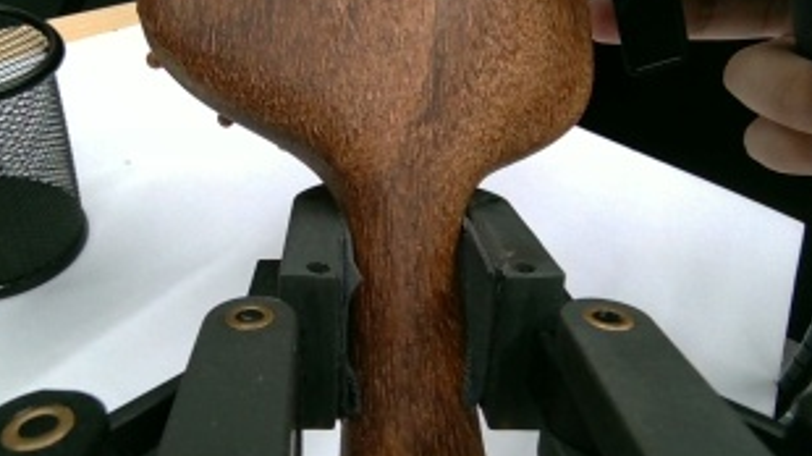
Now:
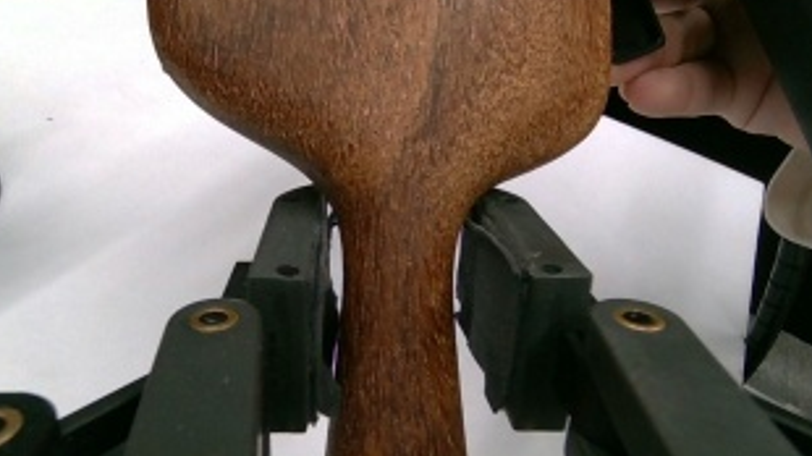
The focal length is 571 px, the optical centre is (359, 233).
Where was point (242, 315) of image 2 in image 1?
on the gripper
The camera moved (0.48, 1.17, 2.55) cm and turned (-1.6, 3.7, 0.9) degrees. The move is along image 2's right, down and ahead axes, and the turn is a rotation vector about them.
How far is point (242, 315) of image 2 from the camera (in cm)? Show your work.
Same point in image 1: it moves with the camera, so can't triangulate
Depth by eye: about 7.2 cm
